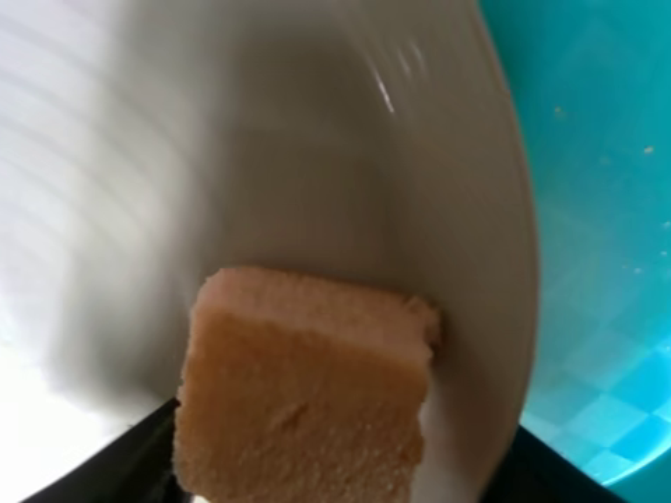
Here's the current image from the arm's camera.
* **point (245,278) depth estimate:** 6.8 cm
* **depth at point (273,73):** 6.2 cm
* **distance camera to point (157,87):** 6.4 cm
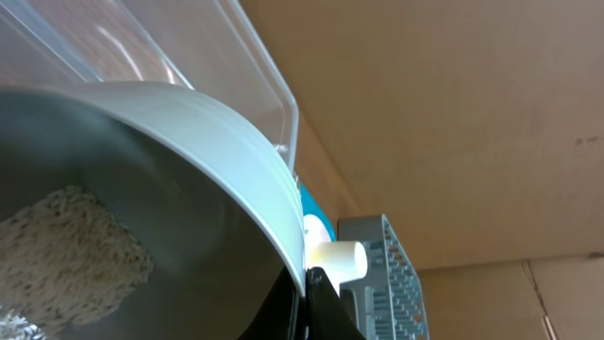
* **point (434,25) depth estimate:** 51.7 cm
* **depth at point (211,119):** 8.1 cm
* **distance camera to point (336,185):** 76.9 cm
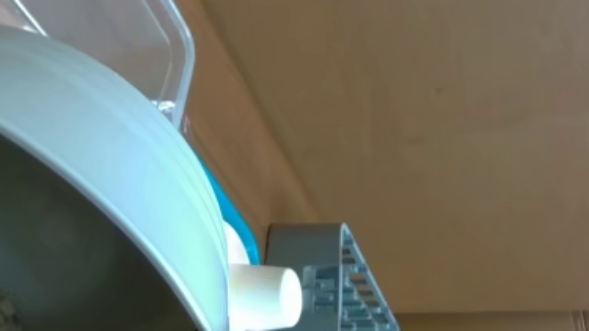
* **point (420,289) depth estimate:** 119.7 cm
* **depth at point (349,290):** 81.2 cm
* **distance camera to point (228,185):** 62.0 cm
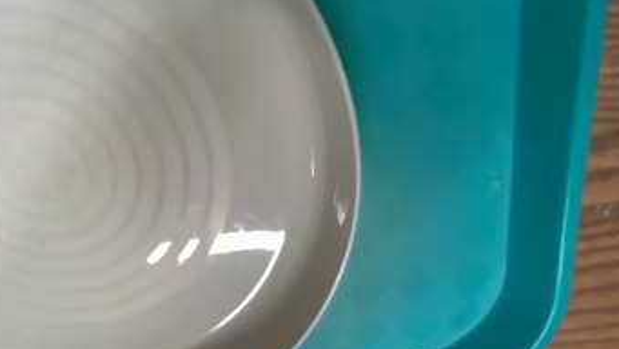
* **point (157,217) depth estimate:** 18.1 cm
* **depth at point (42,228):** 18.2 cm
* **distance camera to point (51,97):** 16.5 cm
